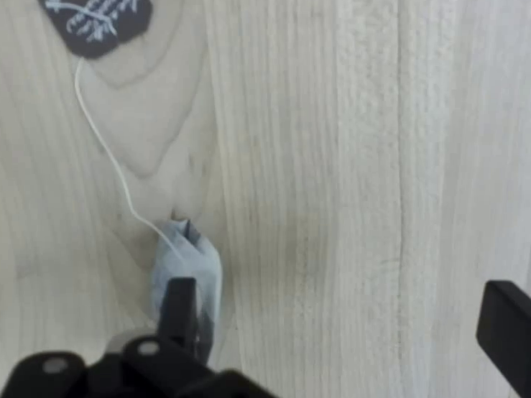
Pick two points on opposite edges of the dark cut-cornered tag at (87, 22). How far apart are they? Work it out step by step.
True span ≈ 2.8 cm
Edge pixels: (52, 22), (150, 22)
Apparent span = 150 - 52 = 98 px
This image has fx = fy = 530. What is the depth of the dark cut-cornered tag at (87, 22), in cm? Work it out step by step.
Distance from the camera = focal length · true span / apparent span = 530 · 2.8 / 98 = 15.1 cm
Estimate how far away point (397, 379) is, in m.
0.232
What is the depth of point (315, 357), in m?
0.218
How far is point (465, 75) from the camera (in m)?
0.184
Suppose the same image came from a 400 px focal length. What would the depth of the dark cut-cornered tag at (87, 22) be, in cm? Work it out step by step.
Distance from the camera = focal length · true span / apparent span = 400 · 2.8 / 98 = 11.4 cm
